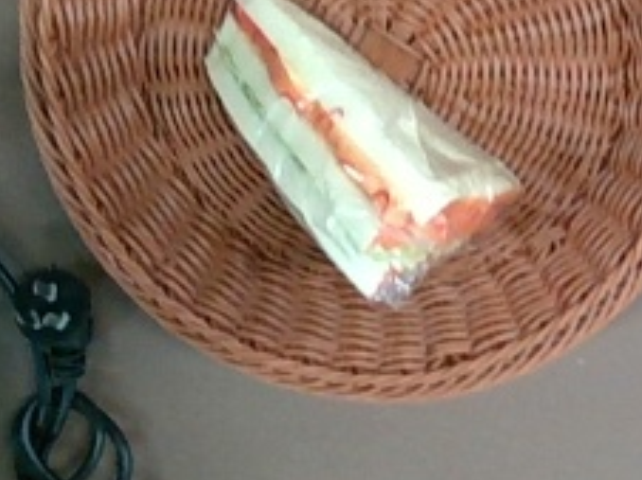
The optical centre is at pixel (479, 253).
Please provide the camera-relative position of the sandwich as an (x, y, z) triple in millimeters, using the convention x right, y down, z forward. (-46, -44, 426)
